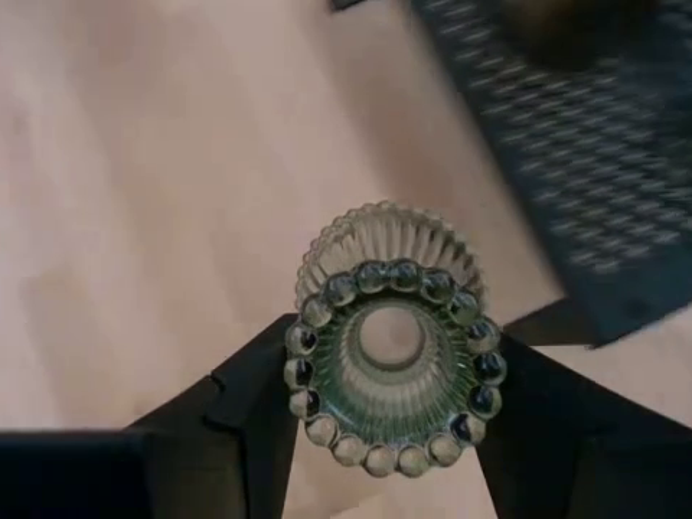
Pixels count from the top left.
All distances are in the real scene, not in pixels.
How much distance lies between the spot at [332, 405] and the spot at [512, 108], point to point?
Approx. 19.2 centimetres
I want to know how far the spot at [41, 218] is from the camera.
Approx. 35.0 centimetres
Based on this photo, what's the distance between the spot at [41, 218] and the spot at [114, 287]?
Approx. 8.1 centimetres
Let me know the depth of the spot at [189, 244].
Approx. 34.9 centimetres
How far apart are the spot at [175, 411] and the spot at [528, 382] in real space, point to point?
Approx. 5.4 centimetres
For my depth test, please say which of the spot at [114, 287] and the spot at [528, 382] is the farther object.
The spot at [114, 287]
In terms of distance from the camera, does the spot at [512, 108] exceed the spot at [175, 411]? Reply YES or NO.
YES
